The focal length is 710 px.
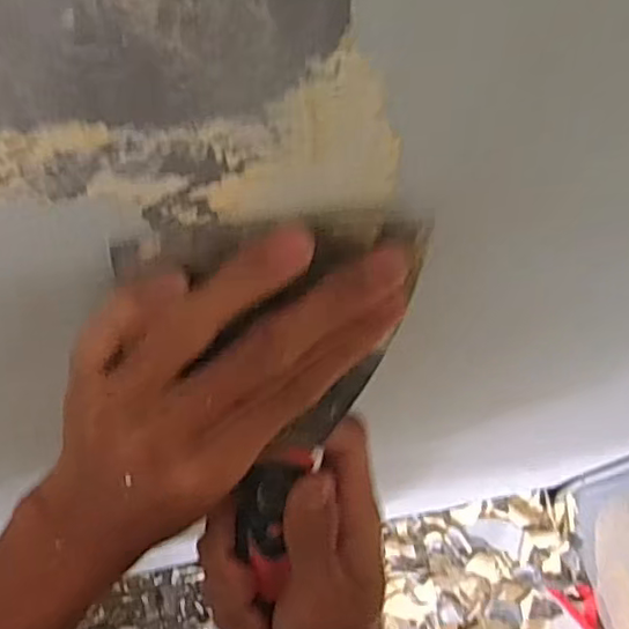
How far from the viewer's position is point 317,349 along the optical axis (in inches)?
9.28

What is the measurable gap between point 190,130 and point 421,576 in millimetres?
1402

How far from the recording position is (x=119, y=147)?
0.176 meters

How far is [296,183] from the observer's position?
20.8 centimetres

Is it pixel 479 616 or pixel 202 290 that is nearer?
pixel 202 290

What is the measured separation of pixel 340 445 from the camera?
0.276 m

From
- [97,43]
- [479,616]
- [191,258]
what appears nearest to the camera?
[97,43]

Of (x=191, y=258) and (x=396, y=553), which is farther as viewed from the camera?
(x=396, y=553)

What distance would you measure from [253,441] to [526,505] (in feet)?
4.374

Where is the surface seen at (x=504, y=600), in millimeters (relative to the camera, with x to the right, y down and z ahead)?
(388, 584, 1399)

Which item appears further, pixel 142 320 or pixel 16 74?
pixel 142 320

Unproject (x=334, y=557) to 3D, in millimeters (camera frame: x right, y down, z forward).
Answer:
(8, 96, 269)

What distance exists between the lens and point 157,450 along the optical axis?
228mm

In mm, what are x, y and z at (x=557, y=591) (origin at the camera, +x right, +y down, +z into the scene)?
(488, 558, 1393)

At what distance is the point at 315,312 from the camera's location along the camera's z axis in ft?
0.751

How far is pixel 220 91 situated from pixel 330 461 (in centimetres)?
15.6

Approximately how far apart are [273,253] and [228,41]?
7.5cm

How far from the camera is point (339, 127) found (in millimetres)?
191

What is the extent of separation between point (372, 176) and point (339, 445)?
0.108 meters

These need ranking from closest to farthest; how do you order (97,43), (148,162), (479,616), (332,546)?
(97,43) < (148,162) < (332,546) < (479,616)

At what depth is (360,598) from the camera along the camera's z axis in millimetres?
274

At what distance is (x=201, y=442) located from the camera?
23.1 centimetres

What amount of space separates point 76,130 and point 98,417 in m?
0.103
